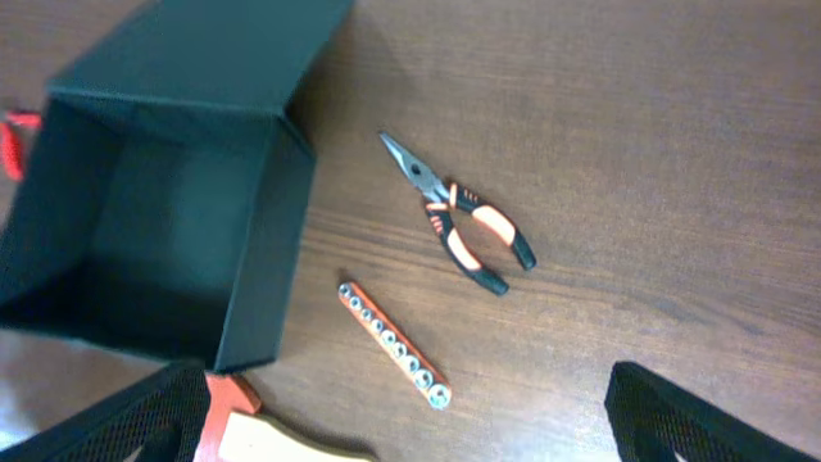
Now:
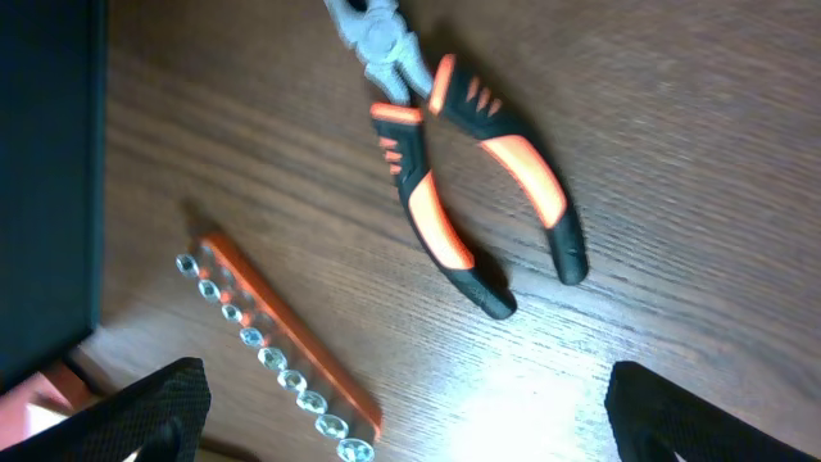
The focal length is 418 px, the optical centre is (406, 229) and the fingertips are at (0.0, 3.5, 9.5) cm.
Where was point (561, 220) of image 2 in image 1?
[514, 237]
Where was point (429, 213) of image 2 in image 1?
[456, 244]
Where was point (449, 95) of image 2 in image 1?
[457, 197]
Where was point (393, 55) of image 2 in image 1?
[432, 187]
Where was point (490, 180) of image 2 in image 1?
[481, 234]
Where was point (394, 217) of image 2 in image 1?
[441, 259]
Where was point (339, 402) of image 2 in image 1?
[424, 368]
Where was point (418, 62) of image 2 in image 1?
[443, 187]
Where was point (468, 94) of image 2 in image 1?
[464, 194]
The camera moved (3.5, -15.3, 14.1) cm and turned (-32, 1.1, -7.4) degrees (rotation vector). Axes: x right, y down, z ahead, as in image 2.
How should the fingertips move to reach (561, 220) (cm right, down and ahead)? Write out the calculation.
Match in image 1: (514, 237)
Lens distortion: small
Corrected for the turn = (514, 237) rotated by (32, -1.1, 7.4) degrees = (536, -3)
Disparity in y = -3 - 220 = -223 px
Pixels from centre = -3 - 229 = -232 px
Depth = (focal length * move down - pixels from centre * move ahead) / disparity = (418 * (-15.3) - (-232) * 14.1) / (-223) = (-6395.4 - (-3271.2)) / (-223) = -3124.2 / (-223) = 14.0 cm
Right of the camera = (x - centre x) * depth / focal length = (561 - 406) * 14.0 / 418 = 5.2 cm
Down from the camera = (y - centre y) * depth / focal length = (220 - 229) * 14.0 / 418 = -0.3 cm
Offset = (right, down, depth) - fingertips = (5.2, -0.3, 14.0) - (0.0, 3.5, 9.5) = (5.2, -3.8, 4.5) cm
Between the fingers? no
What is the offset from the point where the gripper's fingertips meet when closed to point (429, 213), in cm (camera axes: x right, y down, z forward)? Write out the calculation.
Match in image 1: (456, 244)
Lens distortion: small
Corrected for the turn = (456, 244) rotated by (32, -1.1, 7.4) degrees = (469, -3)
Disparity in y = -3 - 213 = -216 px
Pixels from centre = -3 - 229 = -232 px
Depth = (focal length * move down - pixels from centre * move ahead) / disparity = (418 * (-15.3) - (-232) * 14.1) / (-216) = (-6395.4 - (-3271.2)) / (-216) = -3124.2 / (-216) = 14.5 cm
Right of the camera = (x - centre x) * depth / focal length = (429 - 406) * 14.5 / 418 = 0.8 cm
Down from the camera = (y - centre y) * depth / focal length = (213 - 229) * 14.5 / 418 = -0.6 cm
Offset = (right, down, depth) - fingertips = (0.8, -0.6, 14.5) - (0.0, 3.5, 9.5) = (0.8, -4.1, 5.0) cm
Between the fingers? no
